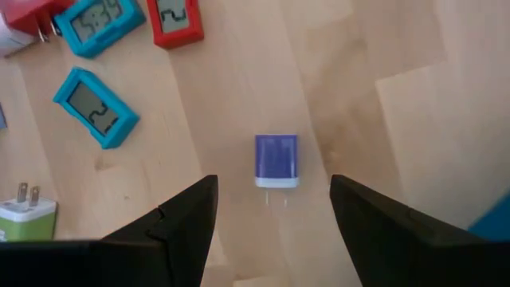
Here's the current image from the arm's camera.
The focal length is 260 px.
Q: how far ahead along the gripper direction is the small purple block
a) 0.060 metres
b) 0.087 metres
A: a
